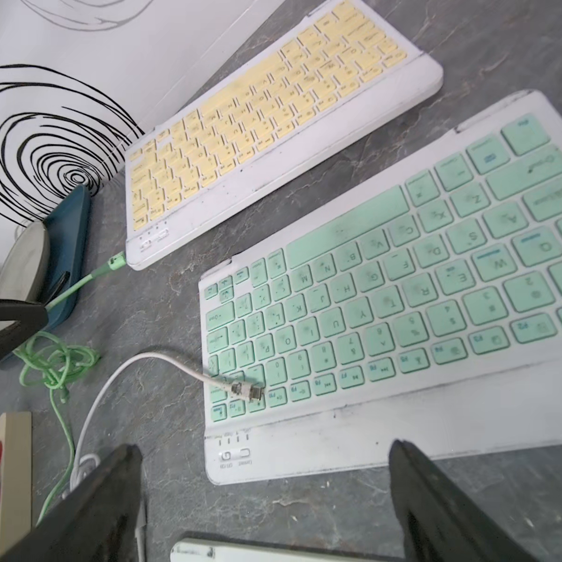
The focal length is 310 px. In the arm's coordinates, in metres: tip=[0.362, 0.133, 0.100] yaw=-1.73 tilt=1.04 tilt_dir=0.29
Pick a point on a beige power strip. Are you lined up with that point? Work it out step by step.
Beige power strip: at (8, 463)
Spot straight below the gripper: (367, 450)
Gap right in the image ≈ -0.410 m
Gap up in the image ≈ -0.025 m
Image right, in the arm's axes = (cos(yaw), sin(yaw)) = (cos(-1.73), sin(-1.73)) = (-0.159, -0.987)
Image up, in the arm's axes = (-sin(yaw), cos(yaw)) = (0.987, -0.159)
Move = gap right * image right + gap up * image up = -0.410 * (-0.159, -0.987) + (-0.025) * (0.987, -0.159) = (0.041, 0.409) m
Goal = tip + move = (0.362, 0.133) + (0.041, 0.409) = (0.403, 0.542) m
Distance to move = sqrt(0.041^2 + 0.409^2) = 0.411 m
Lined up (within 0.02 m)? 0.411 >= 0.02, so no
